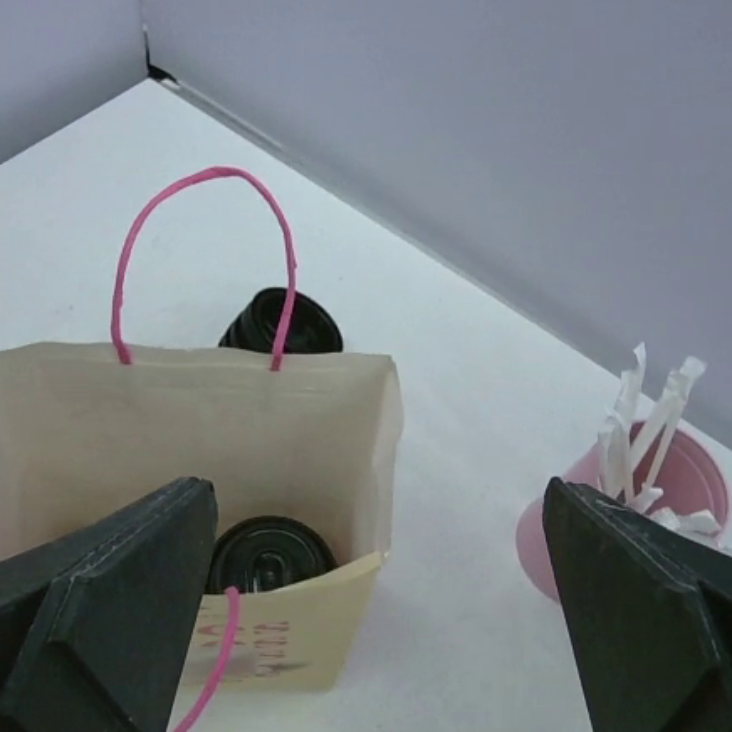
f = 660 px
Measure the sideways offset of the paper bag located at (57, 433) from the jaws. Left by 17.5 centimetres
How far should I advance the hand so its fingertips are level with the paper bag? 12.7 centimetres
